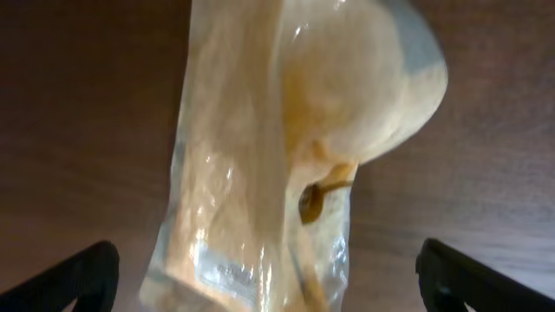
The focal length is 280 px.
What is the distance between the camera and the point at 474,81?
129 mm

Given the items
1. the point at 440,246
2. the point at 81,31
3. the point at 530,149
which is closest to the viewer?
the point at 440,246

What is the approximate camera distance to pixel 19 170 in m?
0.191

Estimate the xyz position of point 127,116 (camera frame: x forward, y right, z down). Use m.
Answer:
(0.166, -0.090, -0.024)

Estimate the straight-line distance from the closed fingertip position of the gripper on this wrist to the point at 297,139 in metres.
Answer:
0.052

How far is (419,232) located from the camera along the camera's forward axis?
15.0cm

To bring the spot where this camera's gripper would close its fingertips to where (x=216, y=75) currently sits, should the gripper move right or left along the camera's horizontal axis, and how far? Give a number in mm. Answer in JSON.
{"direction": "left", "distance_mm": 31}

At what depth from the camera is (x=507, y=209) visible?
139 mm

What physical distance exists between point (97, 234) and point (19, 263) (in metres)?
0.079

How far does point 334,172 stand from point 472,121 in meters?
0.071

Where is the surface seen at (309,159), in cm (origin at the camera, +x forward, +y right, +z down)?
(12.6, 1.4, 0.1)

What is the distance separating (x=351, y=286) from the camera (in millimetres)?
164

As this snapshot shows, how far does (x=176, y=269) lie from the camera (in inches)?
6.83

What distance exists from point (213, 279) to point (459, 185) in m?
0.136

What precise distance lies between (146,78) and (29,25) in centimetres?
8.0

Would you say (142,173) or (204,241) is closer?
(204,241)

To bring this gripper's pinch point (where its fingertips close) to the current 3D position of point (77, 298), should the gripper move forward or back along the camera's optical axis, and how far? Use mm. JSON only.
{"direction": "back", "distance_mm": 27}

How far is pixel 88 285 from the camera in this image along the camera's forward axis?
0.234 ft

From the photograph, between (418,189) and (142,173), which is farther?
(142,173)

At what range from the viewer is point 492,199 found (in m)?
0.139

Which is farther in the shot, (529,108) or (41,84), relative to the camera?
(41,84)

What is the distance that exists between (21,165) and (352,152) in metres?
0.219

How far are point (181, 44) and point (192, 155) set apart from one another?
0.060 metres

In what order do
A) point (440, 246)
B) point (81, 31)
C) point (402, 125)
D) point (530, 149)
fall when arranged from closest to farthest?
1. point (440, 246)
2. point (402, 125)
3. point (530, 149)
4. point (81, 31)

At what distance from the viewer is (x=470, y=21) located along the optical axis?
0.124 metres

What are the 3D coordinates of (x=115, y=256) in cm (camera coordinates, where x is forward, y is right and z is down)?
(8.5, -4.9, 3.0)

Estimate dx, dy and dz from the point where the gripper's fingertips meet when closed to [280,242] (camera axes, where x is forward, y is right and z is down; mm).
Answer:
(41, 2, 8)
